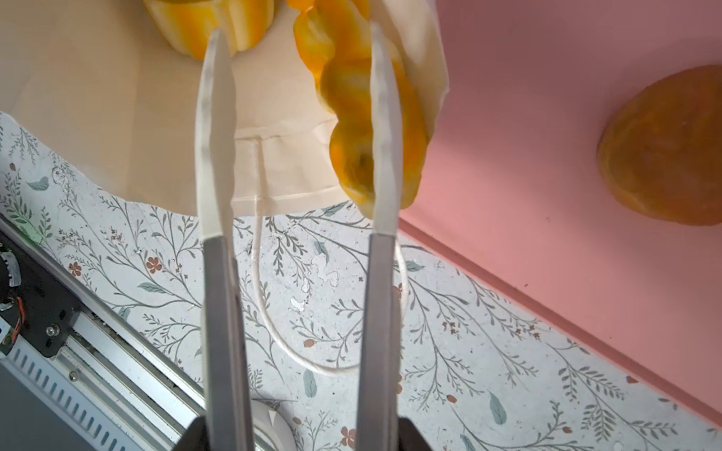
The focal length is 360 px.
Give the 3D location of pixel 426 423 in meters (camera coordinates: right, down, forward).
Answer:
(0.053, 0.158, 0.313)

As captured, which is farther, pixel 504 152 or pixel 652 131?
pixel 504 152

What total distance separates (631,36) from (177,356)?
1.448ft

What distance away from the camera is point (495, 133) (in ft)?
0.966

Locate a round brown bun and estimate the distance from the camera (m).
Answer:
(703,145), 0.245 m

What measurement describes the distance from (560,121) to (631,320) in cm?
14.8

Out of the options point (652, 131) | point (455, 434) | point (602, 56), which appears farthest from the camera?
point (455, 434)

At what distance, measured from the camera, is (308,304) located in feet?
1.029

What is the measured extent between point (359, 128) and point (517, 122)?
0.593ft

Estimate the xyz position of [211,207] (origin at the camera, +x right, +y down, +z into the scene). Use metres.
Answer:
(-0.040, -0.004, 0.090)

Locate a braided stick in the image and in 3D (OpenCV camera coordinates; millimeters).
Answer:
[348,89], at (-6, -55, 156)

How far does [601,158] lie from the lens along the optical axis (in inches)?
11.20

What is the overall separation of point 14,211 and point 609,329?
1.839 ft

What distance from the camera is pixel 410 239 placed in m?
0.306

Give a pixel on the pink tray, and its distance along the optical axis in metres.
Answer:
(571, 34), 0.287 metres

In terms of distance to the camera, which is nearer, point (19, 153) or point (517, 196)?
point (517, 196)

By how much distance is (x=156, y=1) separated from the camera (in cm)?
16.3

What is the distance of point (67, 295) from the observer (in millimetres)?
321

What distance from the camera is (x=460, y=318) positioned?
0.307 metres

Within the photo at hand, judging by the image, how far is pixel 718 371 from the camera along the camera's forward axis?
0.970 ft
